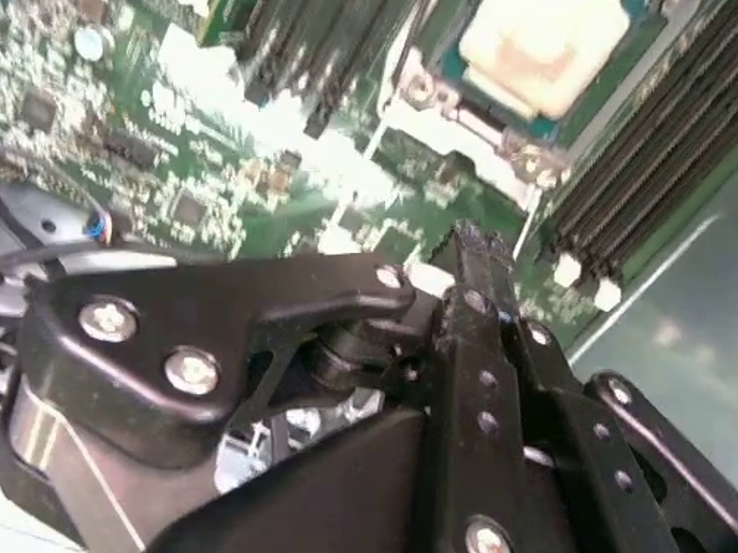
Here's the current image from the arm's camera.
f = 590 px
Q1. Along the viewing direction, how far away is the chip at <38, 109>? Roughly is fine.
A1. Looks like 20cm.

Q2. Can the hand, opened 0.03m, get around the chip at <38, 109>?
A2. yep

